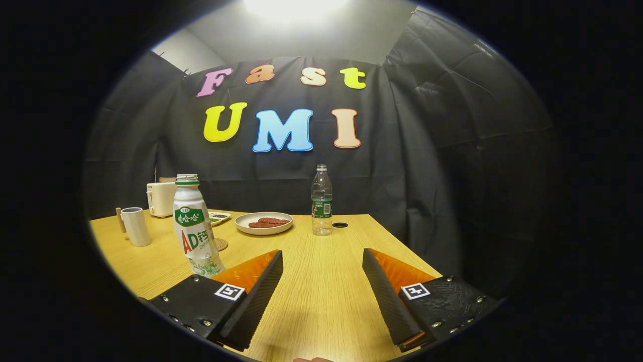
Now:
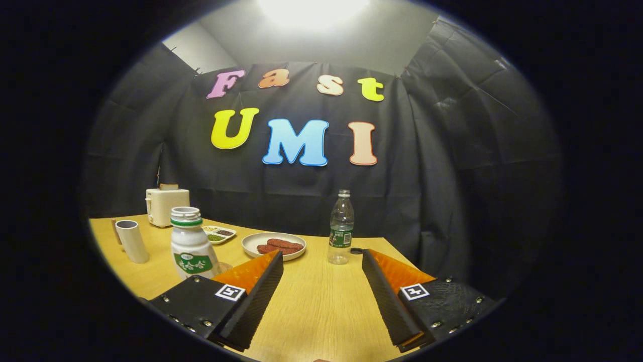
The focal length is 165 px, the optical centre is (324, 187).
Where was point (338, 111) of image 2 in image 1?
[322, 100]
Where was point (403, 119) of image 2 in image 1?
[388, 106]
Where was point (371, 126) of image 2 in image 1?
[354, 112]
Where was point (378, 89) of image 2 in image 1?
[360, 78]
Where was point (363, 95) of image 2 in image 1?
[346, 84]
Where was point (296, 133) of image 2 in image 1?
[283, 123]
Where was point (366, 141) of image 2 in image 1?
[350, 126]
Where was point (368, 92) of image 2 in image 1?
[351, 81]
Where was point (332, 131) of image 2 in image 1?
[317, 119]
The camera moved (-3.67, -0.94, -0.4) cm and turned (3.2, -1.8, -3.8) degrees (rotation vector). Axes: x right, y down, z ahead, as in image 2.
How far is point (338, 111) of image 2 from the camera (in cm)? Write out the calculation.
Match in image 1: (322, 100)
Lens distortion: too large to triangulate
Depth by eye ≈ 82.6 cm
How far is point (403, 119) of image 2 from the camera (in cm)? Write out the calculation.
Match in image 1: (388, 106)
Lens distortion: too large to triangulate
Depth by eye ≈ 82.6 cm
